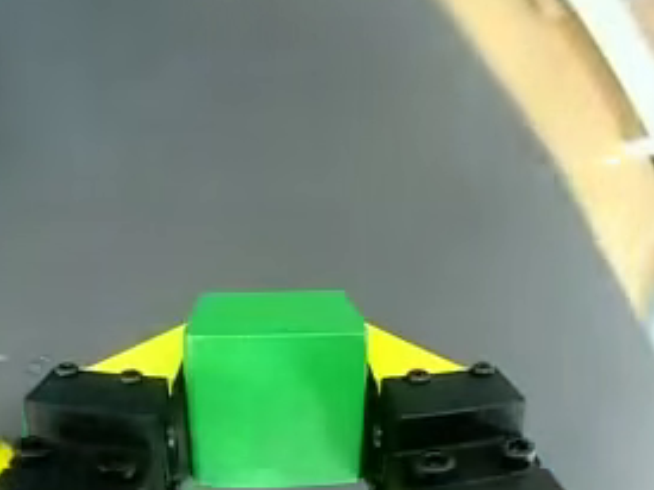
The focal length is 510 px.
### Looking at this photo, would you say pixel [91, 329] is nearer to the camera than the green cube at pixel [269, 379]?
No

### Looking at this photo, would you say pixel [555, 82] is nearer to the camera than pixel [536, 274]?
No

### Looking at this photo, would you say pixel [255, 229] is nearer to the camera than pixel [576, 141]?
Yes

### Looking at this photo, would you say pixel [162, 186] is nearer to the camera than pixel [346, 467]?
No

